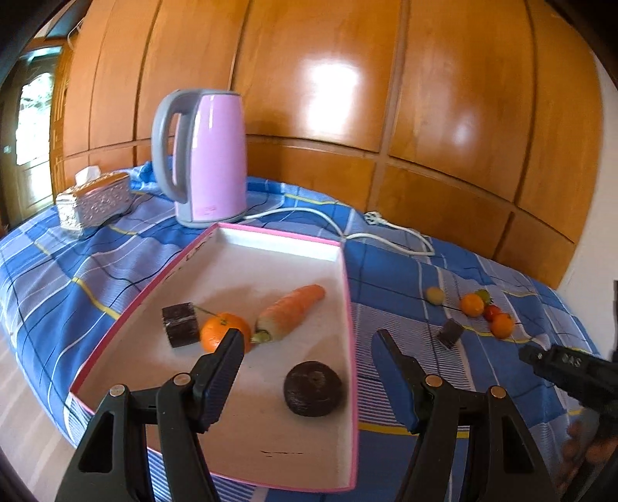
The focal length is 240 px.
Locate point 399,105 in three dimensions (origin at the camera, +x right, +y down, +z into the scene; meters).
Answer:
(0.202, -0.356, 0.399)

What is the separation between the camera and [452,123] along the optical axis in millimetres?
385

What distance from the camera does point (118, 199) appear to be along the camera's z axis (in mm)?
384

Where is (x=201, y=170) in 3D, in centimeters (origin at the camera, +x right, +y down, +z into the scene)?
(-16.8, -15.8, 33.0)

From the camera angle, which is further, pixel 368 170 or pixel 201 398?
pixel 368 170

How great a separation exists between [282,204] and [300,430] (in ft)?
1.57

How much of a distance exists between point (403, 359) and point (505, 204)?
0.62 m

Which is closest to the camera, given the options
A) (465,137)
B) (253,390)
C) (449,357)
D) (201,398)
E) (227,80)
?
(201,398)

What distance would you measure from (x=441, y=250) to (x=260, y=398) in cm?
46.7

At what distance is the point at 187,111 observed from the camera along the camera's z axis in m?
0.27

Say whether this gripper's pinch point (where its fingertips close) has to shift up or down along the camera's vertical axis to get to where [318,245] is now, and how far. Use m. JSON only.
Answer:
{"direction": "up", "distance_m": 0.067}

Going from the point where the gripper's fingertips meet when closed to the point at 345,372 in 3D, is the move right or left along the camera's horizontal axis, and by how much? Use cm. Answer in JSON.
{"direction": "right", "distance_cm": 3.2}

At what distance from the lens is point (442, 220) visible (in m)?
0.50

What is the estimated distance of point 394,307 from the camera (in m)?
0.28

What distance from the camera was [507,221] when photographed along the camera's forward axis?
0.45 metres

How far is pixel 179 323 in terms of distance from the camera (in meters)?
0.16

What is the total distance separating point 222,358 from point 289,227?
1.091 ft

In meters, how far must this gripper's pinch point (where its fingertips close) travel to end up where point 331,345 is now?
0.09

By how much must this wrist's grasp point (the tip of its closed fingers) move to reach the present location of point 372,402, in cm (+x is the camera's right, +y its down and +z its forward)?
(5.2, 7.2, 3.1)

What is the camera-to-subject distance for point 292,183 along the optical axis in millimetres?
544

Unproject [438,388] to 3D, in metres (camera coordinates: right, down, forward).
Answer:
(0.047, 0.042, 0.067)

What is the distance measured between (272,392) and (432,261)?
0.38 meters

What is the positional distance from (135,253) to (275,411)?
0.29 m

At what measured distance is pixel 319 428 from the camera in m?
0.14

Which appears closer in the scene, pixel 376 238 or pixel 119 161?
pixel 376 238

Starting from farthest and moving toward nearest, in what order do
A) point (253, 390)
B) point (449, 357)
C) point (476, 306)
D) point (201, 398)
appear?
point (476, 306), point (449, 357), point (253, 390), point (201, 398)

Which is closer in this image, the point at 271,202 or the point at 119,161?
the point at 271,202
